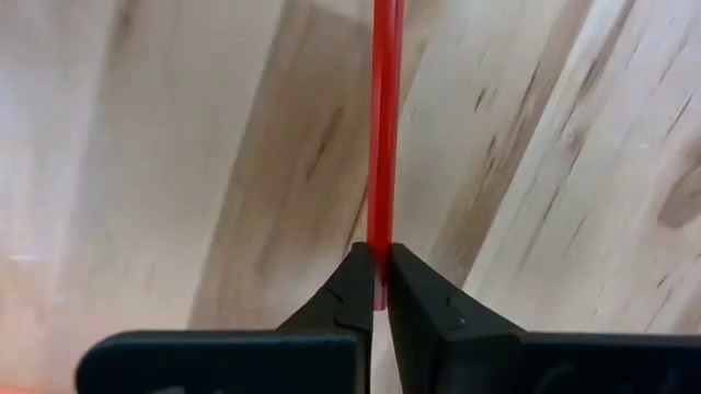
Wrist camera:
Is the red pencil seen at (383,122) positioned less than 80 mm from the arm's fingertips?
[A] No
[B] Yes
[B] Yes
